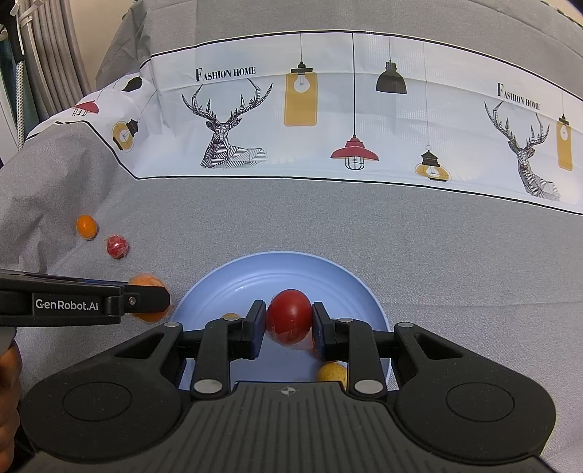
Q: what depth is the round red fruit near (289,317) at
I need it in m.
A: approx. 0.131 meters
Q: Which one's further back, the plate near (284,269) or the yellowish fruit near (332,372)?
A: the plate
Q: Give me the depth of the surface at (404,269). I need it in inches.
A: approx. 11.2 inches
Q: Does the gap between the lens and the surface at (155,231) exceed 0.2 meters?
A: yes
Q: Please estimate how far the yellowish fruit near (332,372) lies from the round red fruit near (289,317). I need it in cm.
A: approx. 9.6 centimeters
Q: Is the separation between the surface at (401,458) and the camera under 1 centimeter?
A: no
